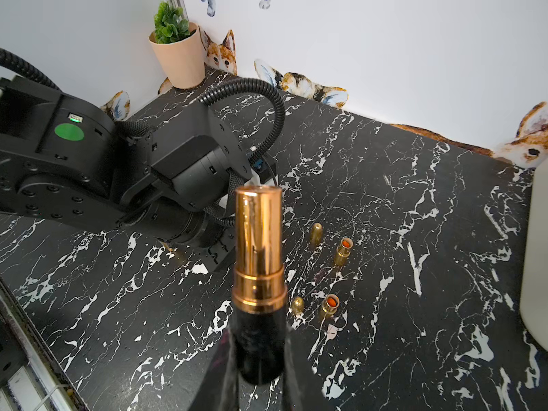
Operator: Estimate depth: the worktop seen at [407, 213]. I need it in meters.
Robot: 0.421 meters
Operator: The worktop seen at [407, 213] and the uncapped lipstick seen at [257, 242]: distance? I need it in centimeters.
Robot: 42.5 centimeters
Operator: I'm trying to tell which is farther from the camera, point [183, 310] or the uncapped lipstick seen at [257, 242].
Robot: point [183, 310]
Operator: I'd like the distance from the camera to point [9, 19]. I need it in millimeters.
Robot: 436 millimeters
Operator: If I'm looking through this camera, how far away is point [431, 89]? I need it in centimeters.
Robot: 49.1 centimeters
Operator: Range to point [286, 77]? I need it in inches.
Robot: 26.1 inches
